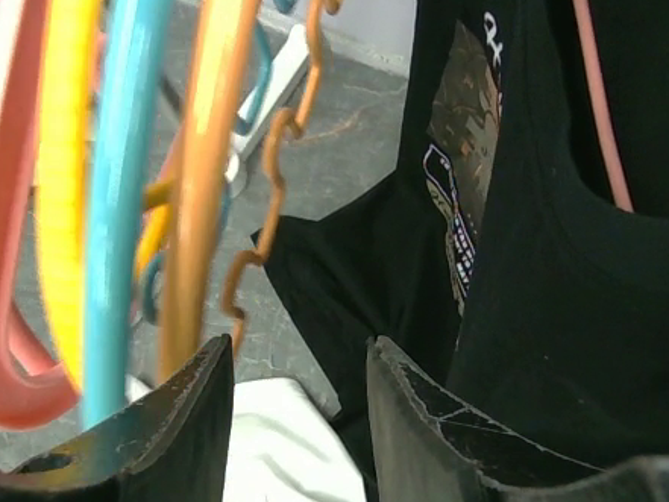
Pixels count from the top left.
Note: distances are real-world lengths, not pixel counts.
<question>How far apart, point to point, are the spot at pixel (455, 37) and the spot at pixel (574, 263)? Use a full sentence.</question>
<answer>The 3D distance between the spot at pixel (455, 37) and the spot at pixel (574, 263) comes to 238 millimetres.</answer>
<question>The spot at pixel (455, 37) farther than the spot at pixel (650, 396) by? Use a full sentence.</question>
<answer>The additional distance from the camera to the spot at pixel (455, 37), beyond the spot at pixel (650, 396), is 218 millimetres.</answer>
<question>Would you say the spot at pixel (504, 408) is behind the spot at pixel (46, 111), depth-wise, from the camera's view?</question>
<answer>Yes</answer>
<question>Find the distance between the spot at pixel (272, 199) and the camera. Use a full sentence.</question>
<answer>The spot at pixel (272, 199) lies at roughly 576 millimetres from the camera.</answer>
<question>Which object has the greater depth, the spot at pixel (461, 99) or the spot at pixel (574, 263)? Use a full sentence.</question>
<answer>Of the spot at pixel (461, 99) and the spot at pixel (574, 263), the one with the larger depth is the spot at pixel (461, 99).</answer>
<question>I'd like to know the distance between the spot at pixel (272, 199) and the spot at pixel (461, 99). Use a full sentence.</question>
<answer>The segment joining the spot at pixel (272, 199) and the spot at pixel (461, 99) has a length of 243 millimetres.</answer>
